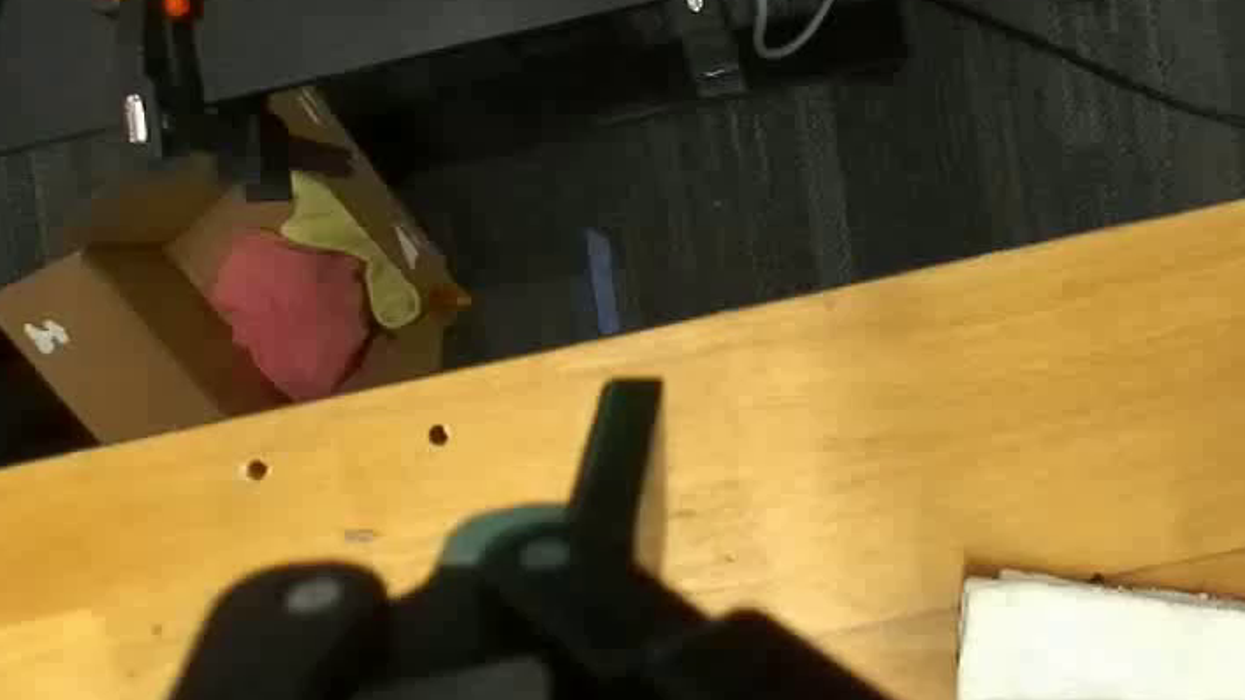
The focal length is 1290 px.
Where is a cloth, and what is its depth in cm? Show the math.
Location: (285, 287)
Edges: (209, 295), (366, 340)
Span in the image = √((366 − 209)² + (340 − 295)²) = 163 px
Actual span ≈ 13.6 cm
Depth = focal length × actual span / span in the image = 1290 × 13.6 / 163 = 107.6 cm
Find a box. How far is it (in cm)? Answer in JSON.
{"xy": [106, 317], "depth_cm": 98.6}
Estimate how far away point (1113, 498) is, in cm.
54.5
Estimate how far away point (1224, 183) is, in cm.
128.7
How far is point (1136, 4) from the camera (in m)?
1.29
